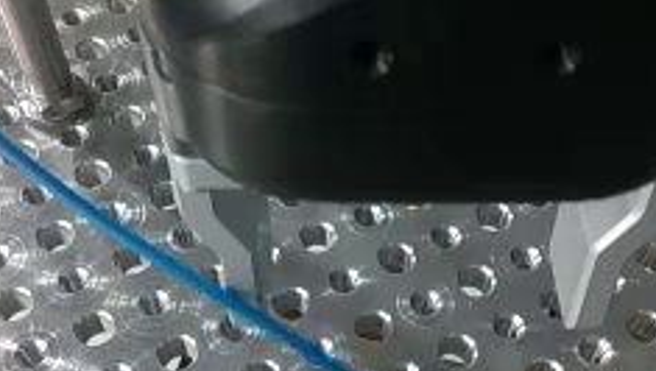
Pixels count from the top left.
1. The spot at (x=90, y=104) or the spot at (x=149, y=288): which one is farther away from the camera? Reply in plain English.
For the spot at (x=90, y=104) versus the spot at (x=149, y=288), the deeper object is the spot at (x=90, y=104).
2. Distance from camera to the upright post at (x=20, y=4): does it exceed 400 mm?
No
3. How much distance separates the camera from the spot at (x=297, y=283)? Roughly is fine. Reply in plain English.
The distance from the camera to the spot at (x=297, y=283) is 200 mm.
